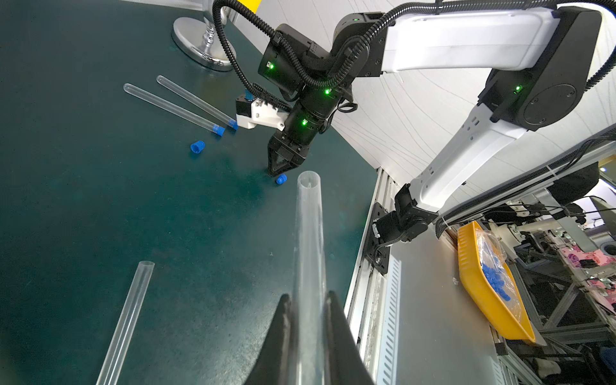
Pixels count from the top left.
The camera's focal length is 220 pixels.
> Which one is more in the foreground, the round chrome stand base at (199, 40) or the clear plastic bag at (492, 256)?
Should be the round chrome stand base.
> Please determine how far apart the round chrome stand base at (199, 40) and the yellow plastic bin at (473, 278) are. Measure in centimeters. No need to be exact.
About 97 centimeters apart.
